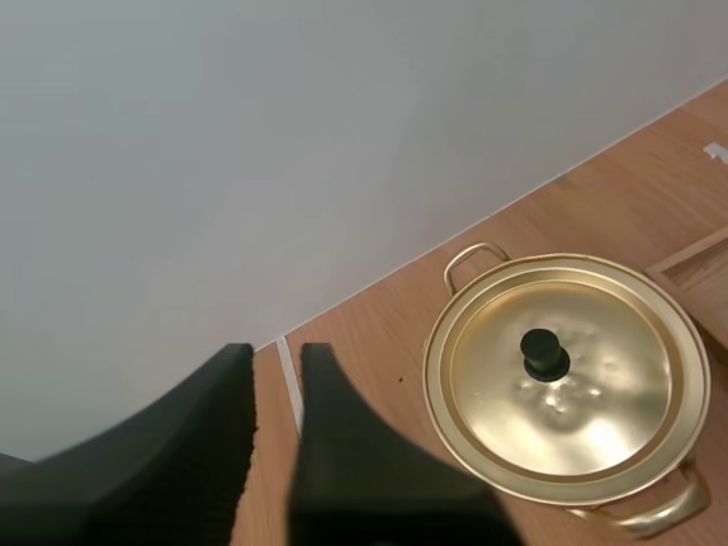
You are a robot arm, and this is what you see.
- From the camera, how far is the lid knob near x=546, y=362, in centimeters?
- Approximately 29.8 centimeters.
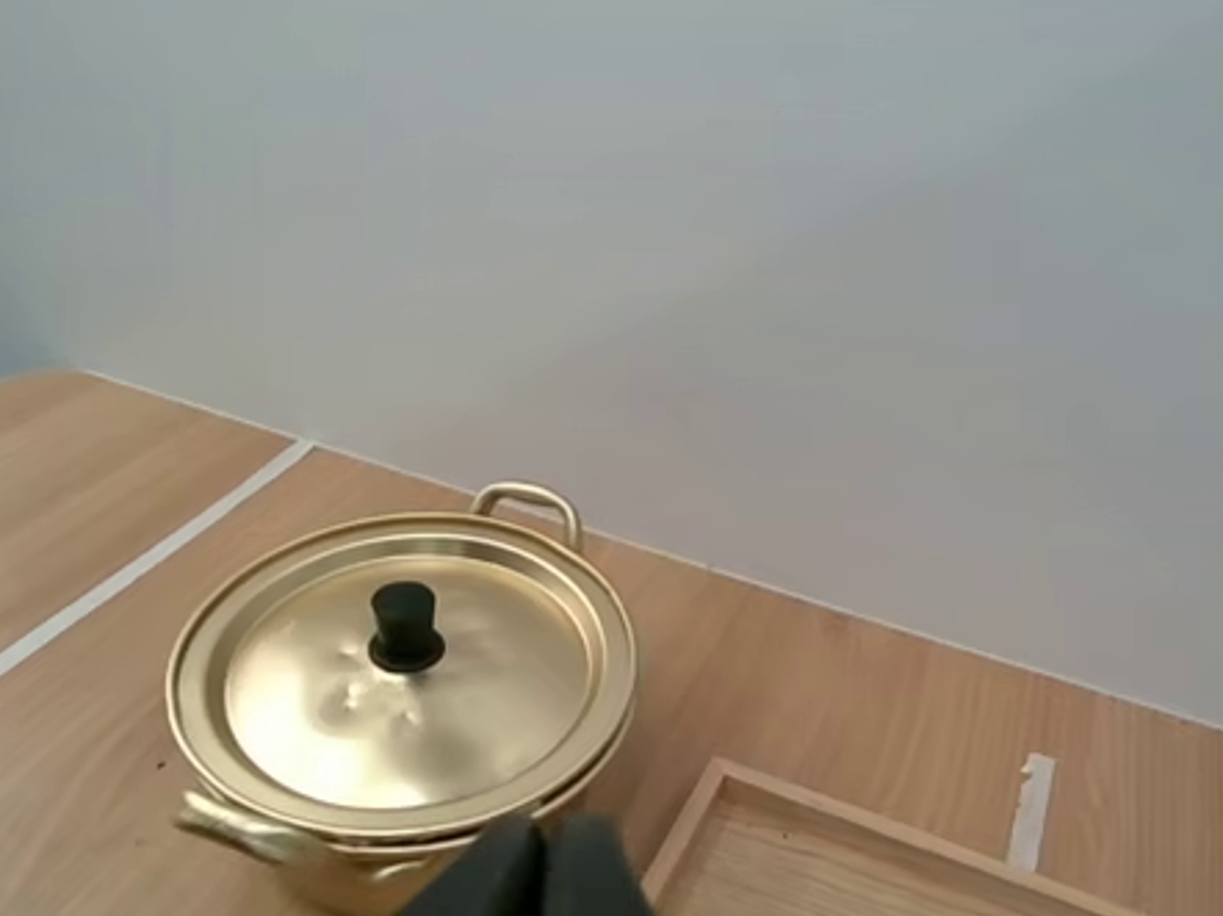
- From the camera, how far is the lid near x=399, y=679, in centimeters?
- Approximately 38.5 centimeters.
